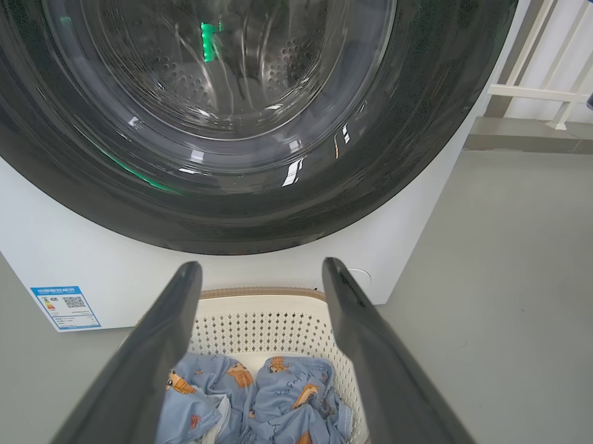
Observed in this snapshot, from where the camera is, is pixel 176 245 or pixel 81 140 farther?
pixel 176 245

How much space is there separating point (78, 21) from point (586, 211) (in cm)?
128.6

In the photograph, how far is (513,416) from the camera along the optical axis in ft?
1.530

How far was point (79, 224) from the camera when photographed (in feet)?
1.090

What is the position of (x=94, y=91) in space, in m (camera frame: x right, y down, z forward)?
(-0.186, -0.121, 0.261)

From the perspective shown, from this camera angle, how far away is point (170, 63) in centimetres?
29.1

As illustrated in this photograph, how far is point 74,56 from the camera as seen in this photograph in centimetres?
23.9

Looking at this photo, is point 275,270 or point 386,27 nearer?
point 386,27

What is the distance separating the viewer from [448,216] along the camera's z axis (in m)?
0.856

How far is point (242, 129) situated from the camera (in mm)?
345

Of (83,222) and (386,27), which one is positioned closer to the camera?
(386,27)

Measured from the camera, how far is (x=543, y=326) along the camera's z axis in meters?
0.604

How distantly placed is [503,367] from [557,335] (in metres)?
0.158

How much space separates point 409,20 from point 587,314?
72.1 centimetres

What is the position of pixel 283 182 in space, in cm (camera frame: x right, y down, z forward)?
(-1.5, -4.3, 33.6)

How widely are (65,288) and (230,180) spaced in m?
0.287

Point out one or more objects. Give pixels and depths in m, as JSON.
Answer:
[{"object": "white railing", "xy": [556, 61], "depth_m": 1.162}, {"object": "clothes", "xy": [272, 395], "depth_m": 0.400}, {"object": "door", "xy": [222, 203], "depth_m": 0.328}]

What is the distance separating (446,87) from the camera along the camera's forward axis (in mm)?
282
